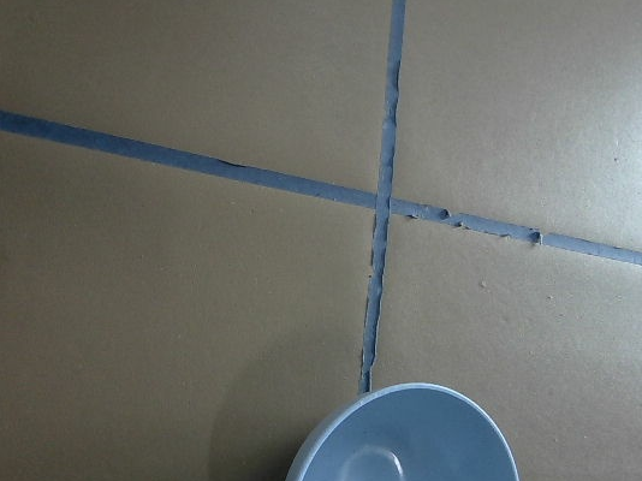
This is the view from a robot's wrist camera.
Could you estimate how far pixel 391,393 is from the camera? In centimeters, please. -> about 29.0 centimeters
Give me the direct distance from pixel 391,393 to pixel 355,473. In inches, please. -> about 2.3 inches
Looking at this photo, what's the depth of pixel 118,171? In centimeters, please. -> about 30.0 centimeters
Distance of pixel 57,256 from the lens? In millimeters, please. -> about 285 millimeters
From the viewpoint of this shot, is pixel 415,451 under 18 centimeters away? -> no
